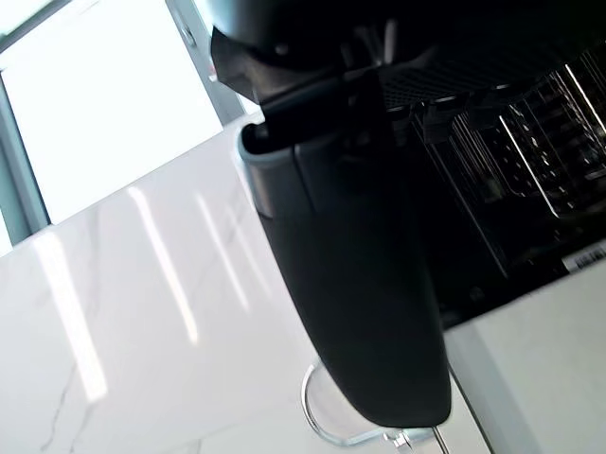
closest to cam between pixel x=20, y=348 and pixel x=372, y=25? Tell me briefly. Pixel x=372, y=25 is closest.
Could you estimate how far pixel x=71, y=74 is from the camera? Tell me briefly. That's 964 mm.
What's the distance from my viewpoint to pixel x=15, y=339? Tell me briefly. It's about 468 mm away.
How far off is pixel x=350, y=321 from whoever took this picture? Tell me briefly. It's about 57 mm away.
